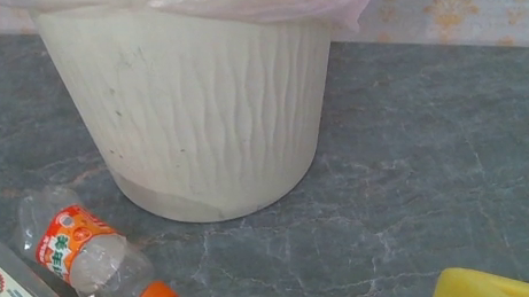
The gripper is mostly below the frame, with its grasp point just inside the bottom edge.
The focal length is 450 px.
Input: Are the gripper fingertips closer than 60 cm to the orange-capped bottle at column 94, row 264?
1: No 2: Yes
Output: 2: Yes
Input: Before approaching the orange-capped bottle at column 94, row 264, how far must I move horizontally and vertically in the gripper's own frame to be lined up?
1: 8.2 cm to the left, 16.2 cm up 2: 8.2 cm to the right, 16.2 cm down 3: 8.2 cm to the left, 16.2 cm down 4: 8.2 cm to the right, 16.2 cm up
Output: 3: 8.2 cm to the left, 16.2 cm down
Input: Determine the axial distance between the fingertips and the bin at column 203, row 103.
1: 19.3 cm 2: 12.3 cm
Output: 1: 19.3 cm
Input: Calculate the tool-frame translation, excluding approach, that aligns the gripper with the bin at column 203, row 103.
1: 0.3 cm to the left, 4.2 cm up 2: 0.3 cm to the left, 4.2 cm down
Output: 2: 0.3 cm to the left, 4.2 cm down
